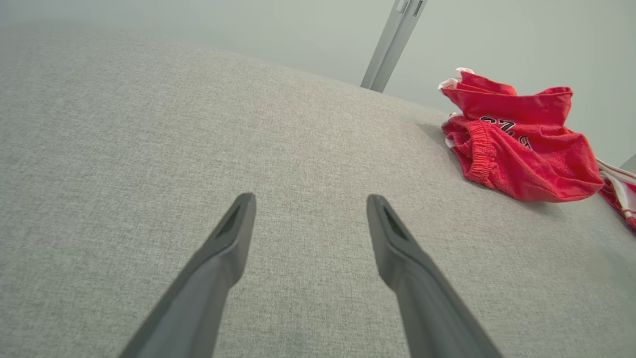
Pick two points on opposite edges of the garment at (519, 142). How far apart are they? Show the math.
Physical span ≈ 11.0 cm
Endpoints: (510, 195), (528, 96)
Span in pixels = sqrt((528 - 510)^2 + (195 - 96)^2) = 101 px
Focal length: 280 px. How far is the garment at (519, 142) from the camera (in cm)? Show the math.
Depth = focal length * physical span / span in pixels = 280 * 11.0 / 101 = 30.5 cm
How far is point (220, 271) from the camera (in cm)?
7.4
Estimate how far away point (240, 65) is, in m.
0.378
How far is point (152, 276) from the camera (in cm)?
15.3
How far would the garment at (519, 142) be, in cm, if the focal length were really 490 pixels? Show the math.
Depth = focal length * physical span / span in pixels = 490 * 11.0 / 101 = 53.4 cm
